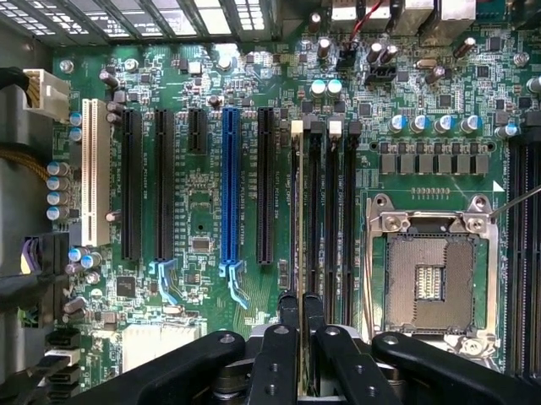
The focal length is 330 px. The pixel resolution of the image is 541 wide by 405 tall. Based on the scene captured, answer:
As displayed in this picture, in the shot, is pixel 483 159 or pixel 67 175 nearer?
pixel 483 159

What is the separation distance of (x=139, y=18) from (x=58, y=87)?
66 millimetres

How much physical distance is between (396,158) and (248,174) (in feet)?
0.285

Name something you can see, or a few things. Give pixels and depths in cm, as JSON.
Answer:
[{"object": "open processor socket", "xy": [428, 283], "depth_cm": 19.2}, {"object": "ram", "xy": [297, 210], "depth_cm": 19.6}]

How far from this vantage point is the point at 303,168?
0.196 metres

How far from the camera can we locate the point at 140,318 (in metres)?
0.206

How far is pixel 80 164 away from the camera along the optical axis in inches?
8.04

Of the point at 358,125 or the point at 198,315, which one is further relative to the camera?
the point at 198,315

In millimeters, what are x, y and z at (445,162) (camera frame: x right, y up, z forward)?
(99, 25, 186)

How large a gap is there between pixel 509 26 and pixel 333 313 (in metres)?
0.194

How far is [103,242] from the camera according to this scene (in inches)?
7.77

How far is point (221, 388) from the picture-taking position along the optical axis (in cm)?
9.7

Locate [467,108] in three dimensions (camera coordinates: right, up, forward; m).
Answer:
(0.114, 0.057, 0.191)

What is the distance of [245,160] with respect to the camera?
199 mm

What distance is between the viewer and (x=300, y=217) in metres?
0.194

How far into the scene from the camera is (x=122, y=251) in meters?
0.197

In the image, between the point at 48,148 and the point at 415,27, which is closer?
the point at 415,27

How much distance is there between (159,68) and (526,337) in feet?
0.880
